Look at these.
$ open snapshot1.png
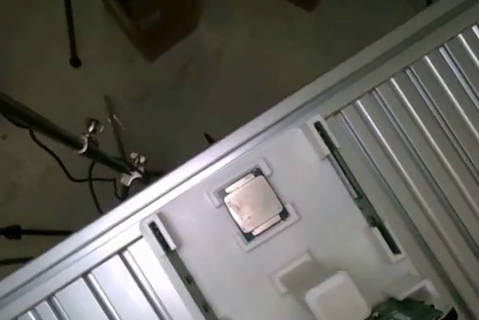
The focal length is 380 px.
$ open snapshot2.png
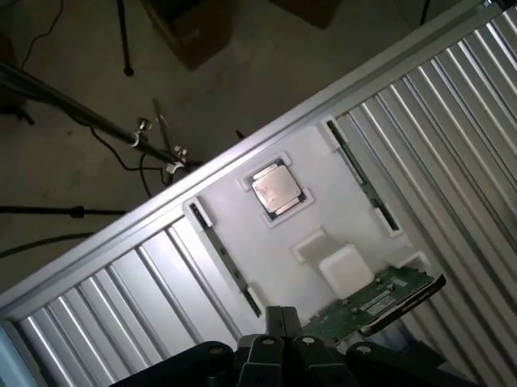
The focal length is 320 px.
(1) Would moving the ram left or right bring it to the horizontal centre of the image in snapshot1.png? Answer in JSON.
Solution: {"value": "left"}
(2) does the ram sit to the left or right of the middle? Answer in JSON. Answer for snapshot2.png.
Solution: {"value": "right"}
